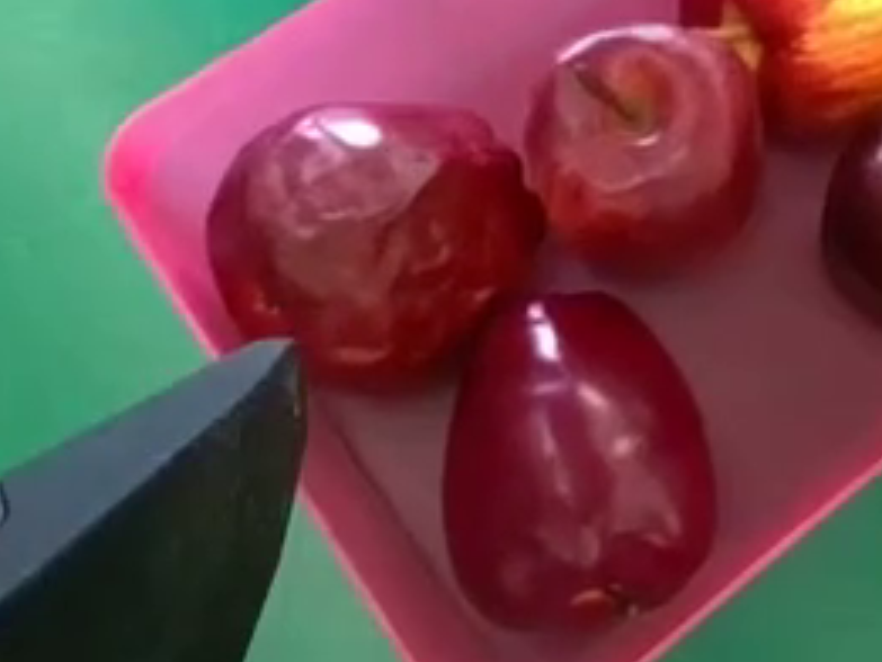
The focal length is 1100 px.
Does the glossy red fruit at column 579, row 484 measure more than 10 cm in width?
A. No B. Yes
A
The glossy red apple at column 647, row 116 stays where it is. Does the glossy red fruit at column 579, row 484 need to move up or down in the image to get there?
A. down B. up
B
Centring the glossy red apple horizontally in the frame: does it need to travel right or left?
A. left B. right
A
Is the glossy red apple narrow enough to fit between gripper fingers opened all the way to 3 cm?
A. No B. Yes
A
